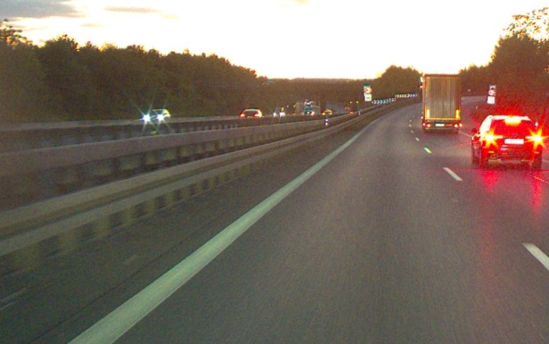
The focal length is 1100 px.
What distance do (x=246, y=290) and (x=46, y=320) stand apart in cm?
183

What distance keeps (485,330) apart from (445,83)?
223ft

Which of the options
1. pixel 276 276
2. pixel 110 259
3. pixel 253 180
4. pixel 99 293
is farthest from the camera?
pixel 253 180

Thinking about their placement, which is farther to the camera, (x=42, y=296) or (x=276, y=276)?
(x=276, y=276)

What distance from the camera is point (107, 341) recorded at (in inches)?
300

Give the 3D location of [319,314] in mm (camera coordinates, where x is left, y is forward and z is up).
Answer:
(-348, 8429, -1028)

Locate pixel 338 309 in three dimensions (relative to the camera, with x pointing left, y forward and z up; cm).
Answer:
(-50, 868, -102)

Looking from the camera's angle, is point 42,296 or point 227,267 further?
point 227,267

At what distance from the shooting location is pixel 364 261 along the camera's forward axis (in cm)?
1146

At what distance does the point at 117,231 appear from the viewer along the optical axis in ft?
47.1

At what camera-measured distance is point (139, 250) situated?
494 inches

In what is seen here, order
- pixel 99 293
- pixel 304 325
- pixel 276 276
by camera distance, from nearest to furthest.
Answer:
pixel 304 325, pixel 99 293, pixel 276 276

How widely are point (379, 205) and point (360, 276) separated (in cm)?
760

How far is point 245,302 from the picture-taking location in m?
9.07

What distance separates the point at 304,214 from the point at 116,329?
847 cm

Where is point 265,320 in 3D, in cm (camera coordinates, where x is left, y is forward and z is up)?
(5, 824, -104)

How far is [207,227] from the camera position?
48.2ft

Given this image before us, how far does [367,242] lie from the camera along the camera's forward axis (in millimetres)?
12990

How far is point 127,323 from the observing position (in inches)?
325

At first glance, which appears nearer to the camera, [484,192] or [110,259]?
[110,259]

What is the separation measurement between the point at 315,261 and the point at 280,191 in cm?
988

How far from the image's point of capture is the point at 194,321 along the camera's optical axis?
8337 mm

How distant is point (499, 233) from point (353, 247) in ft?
7.71
